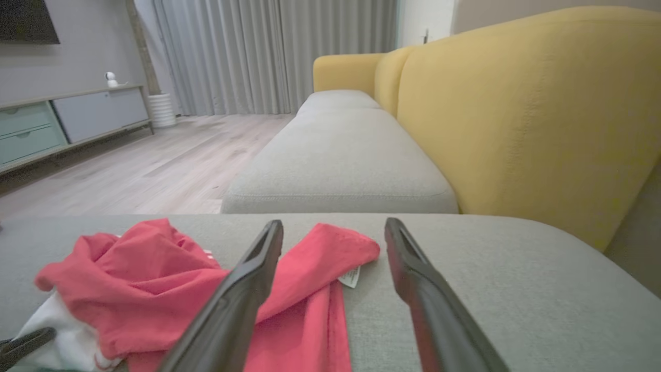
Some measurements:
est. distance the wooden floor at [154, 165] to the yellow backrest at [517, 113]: 81.5in
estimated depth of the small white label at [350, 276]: 10.6in
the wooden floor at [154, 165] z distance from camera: 70.0in
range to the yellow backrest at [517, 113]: 17.4in
